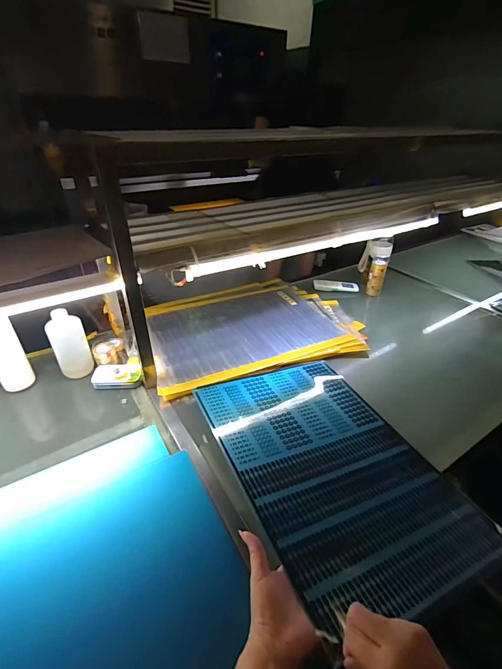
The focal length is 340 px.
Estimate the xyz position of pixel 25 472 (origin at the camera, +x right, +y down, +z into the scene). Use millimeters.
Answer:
(-405, 248, 605)

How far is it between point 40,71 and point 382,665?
2.566m

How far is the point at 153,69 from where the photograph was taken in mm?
1942

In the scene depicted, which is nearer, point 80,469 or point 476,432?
point 80,469

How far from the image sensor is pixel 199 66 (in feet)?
6.651

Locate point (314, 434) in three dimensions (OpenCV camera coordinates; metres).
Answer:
(0.125, 0.198, 0.668)

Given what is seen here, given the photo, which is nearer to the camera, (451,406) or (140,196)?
(451,406)

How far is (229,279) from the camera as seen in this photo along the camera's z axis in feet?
6.139

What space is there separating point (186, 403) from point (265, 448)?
8.79 inches

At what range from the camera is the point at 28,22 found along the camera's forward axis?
1.704 m

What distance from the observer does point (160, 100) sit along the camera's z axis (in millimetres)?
2061

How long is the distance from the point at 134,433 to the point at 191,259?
367mm

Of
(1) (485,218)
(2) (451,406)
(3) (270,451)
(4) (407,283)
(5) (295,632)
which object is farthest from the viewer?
(1) (485,218)

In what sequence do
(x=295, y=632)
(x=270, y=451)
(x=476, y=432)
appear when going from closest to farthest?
(x=295, y=632) → (x=270, y=451) → (x=476, y=432)

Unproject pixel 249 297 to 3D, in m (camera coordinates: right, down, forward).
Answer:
(-0.007, -0.125, 1.149)

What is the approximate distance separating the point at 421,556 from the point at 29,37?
2.615 m

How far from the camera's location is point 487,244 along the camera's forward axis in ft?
5.693

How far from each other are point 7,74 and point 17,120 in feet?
0.664

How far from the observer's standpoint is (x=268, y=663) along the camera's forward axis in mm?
350

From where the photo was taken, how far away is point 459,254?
1498mm

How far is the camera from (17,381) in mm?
759

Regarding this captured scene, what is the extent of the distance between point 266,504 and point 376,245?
3.114ft

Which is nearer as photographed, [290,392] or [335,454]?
[335,454]
